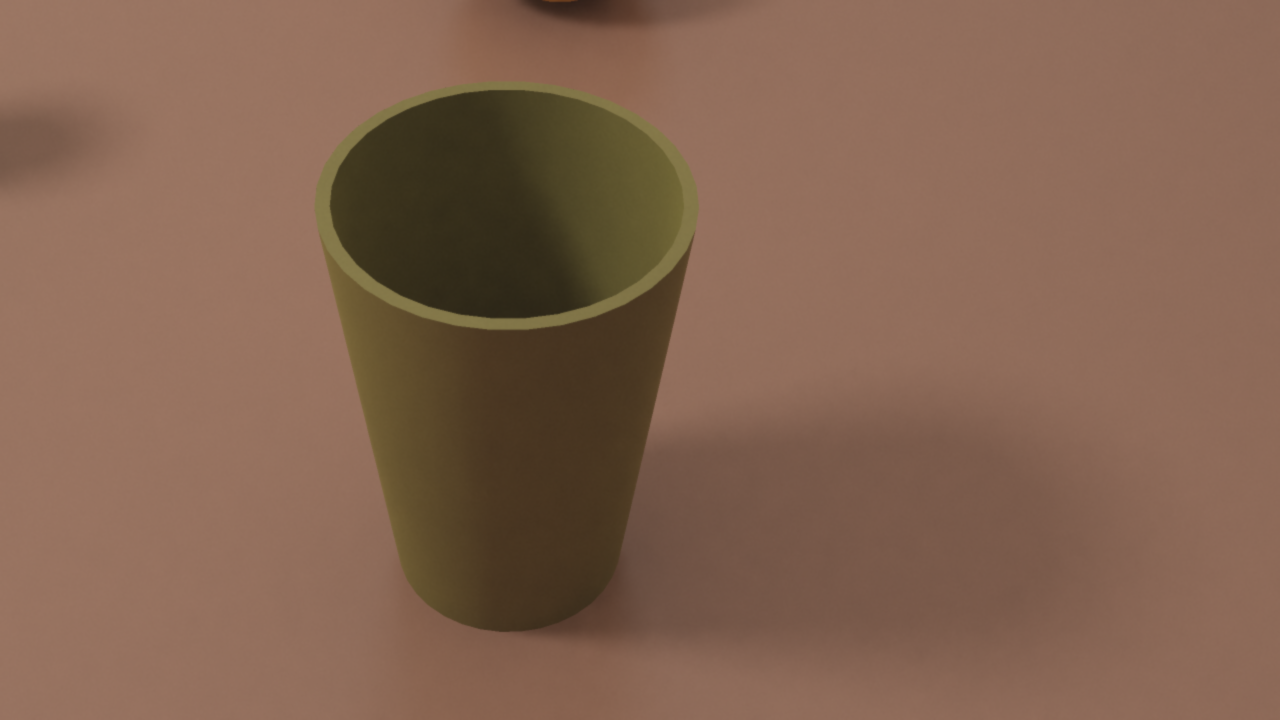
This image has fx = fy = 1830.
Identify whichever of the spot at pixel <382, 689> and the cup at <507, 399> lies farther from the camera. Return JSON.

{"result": "spot at pixel <382, 689>"}

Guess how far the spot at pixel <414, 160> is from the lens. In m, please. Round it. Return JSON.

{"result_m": 0.39}

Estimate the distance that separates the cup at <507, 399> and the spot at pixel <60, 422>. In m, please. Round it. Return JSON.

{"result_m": 0.16}

